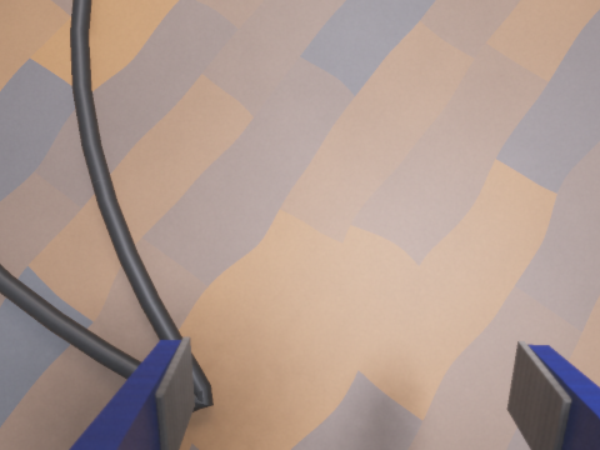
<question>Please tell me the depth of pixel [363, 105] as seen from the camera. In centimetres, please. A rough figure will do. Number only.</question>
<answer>19</answer>
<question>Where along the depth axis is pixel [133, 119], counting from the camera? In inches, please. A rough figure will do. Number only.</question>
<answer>7</answer>
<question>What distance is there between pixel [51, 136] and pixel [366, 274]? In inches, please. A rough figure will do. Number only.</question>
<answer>5</answer>
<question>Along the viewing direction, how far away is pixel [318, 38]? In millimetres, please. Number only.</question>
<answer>196</answer>
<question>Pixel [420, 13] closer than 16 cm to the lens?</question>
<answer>No.</answer>
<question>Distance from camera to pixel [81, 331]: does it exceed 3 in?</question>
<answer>Yes.</answer>
